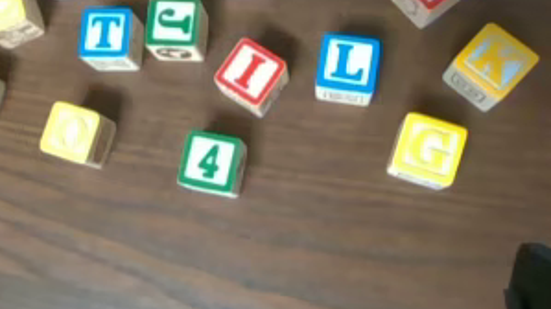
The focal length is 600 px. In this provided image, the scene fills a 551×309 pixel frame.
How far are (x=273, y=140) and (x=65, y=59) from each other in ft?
0.471

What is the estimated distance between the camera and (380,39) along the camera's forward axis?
35.5 cm

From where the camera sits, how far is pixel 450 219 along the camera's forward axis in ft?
1.114

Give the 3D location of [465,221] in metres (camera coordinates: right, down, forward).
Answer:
(0.098, 0.035, 0.339)

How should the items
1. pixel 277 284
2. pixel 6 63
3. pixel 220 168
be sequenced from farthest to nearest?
pixel 6 63
pixel 277 284
pixel 220 168

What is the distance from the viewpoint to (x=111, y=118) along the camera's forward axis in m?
0.359

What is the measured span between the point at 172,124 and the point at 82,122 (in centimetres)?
5.5

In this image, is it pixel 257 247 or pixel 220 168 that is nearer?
pixel 220 168

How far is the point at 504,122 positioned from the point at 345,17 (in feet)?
0.341

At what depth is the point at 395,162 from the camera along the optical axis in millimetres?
316

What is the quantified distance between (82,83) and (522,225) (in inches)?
10.33

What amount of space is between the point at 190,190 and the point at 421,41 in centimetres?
15.8

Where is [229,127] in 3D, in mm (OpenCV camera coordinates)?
(-28, -16, 353)

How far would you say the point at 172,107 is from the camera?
358 millimetres

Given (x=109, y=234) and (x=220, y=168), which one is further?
(x=109, y=234)

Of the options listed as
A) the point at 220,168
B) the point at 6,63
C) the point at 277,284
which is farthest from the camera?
the point at 6,63

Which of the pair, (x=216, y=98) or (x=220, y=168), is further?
(x=216, y=98)

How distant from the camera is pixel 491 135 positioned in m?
0.344

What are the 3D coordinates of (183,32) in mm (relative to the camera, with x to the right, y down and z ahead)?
(-52, -69, 332)

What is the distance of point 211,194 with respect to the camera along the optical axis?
349mm

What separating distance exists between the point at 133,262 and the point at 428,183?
0.168 metres

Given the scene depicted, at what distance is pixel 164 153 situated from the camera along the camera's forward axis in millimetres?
354

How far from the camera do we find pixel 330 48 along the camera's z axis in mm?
326
